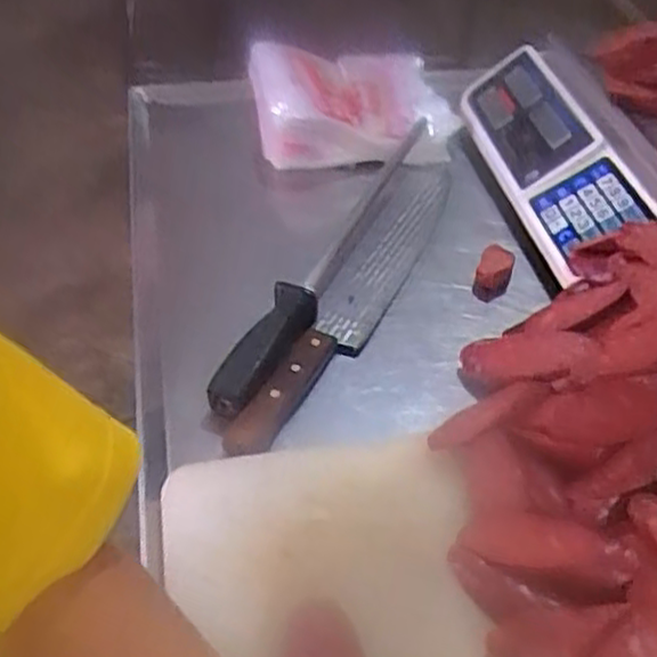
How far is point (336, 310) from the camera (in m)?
0.649
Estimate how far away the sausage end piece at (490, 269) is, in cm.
69.9
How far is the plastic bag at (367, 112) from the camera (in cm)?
81.4
